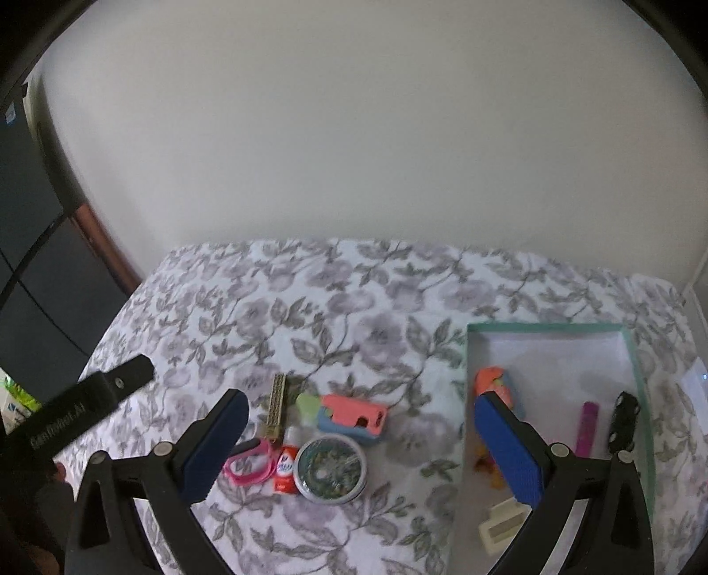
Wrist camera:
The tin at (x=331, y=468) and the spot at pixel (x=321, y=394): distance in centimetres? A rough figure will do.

10 centimetres

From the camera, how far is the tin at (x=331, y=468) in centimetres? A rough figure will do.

22 centimetres

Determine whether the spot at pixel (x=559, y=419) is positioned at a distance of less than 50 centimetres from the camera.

yes

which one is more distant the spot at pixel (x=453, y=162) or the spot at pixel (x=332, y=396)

the spot at pixel (x=453, y=162)

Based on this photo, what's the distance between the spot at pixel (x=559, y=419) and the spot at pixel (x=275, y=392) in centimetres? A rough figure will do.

32 centimetres

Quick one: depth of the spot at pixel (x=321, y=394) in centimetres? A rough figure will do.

30 centimetres

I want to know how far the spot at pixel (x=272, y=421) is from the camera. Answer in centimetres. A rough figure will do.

27 centimetres

